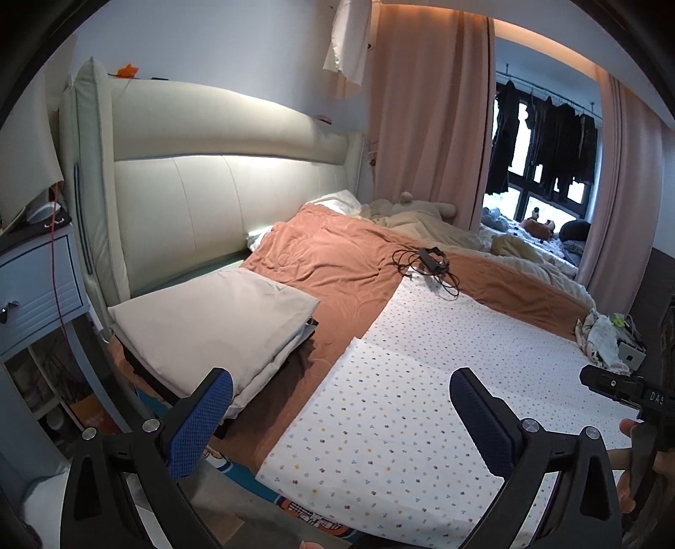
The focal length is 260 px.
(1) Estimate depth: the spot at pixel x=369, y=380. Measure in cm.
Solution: 52.2cm
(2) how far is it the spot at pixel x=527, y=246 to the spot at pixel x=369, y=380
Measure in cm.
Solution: 132.1cm
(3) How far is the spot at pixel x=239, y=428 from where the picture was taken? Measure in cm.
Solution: 36.4cm
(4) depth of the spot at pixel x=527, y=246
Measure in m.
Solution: 1.210m
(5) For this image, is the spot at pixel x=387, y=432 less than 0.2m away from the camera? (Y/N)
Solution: N
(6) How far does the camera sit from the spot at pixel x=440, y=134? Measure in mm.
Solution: 1484mm
